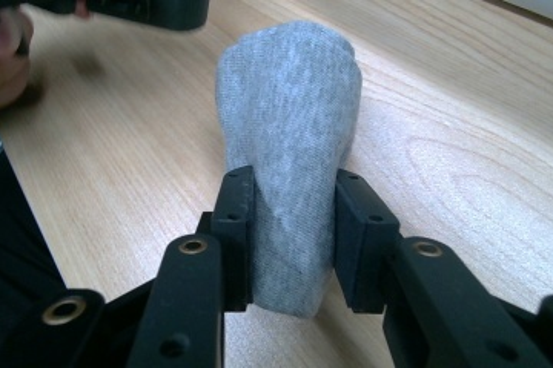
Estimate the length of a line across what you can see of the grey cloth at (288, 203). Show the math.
Real size: about 7.4 cm
Opposite edges: (288, 23), (288, 313)
Apparent size = 313 - 23 = 290 px
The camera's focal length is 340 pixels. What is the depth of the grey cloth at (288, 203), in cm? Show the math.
Depth = focal length * real size / apparent size = 340 * 7.4 / 290 = 8.7 cm
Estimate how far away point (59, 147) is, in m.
0.169
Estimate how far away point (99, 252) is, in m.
0.139
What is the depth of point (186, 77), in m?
0.167
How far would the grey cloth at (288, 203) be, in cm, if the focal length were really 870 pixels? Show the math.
Depth = focal length * real size / apparent size = 870 * 7.4 / 290 = 22.2 cm
